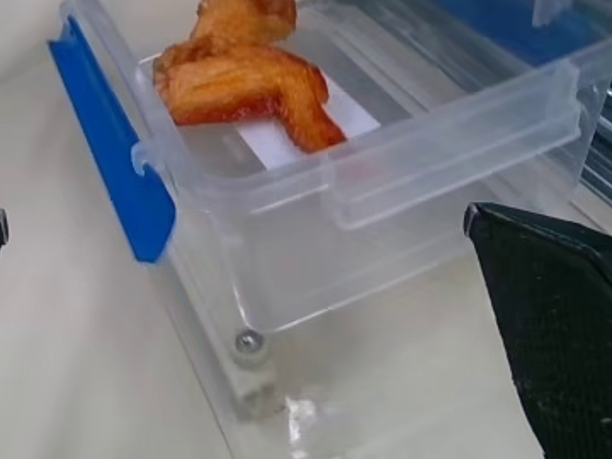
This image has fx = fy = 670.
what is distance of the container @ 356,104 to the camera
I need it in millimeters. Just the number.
315

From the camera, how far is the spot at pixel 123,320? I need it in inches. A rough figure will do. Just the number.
11

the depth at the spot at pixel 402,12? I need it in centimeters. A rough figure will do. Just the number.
34

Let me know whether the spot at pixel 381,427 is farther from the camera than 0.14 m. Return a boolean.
true

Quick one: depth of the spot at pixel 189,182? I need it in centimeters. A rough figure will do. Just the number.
17

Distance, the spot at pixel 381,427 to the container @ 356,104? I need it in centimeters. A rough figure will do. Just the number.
15

